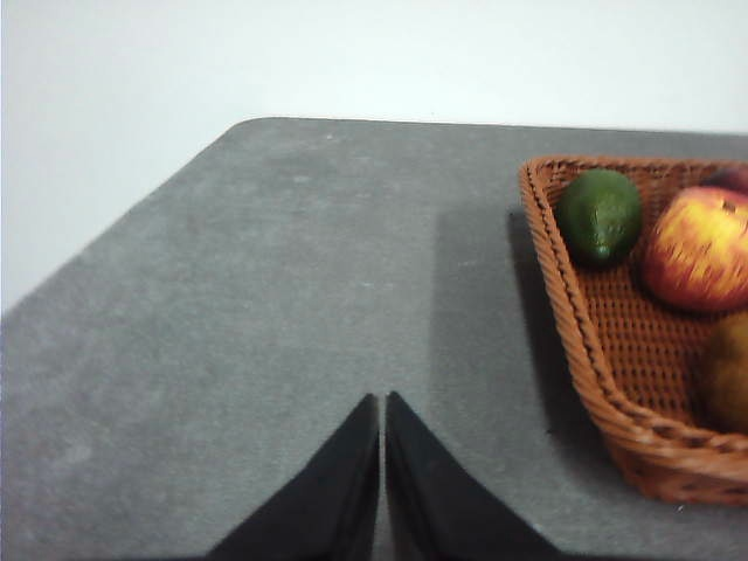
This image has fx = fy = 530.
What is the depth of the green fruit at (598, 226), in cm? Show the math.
Actual size ≈ 7.3 cm
Edge pixels: (598, 168), (598, 269)
Size in the image = 269 − 168 = 101 px
Distance from the camera = focal length × actual size / size in the image = 530 × 7.3 / 101 = 38.3 cm
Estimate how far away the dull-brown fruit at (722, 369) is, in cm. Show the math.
Actual size ≈ 5.0 cm
Edge pixels: (722, 319), (722, 426)
Size in the image = 426 − 319 = 107 px
Distance from the camera = focal length × actual size / size in the image = 530 × 5.0 / 107 = 24.8 cm
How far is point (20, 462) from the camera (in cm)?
24.6
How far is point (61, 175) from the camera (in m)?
0.787
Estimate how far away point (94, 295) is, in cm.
35.9
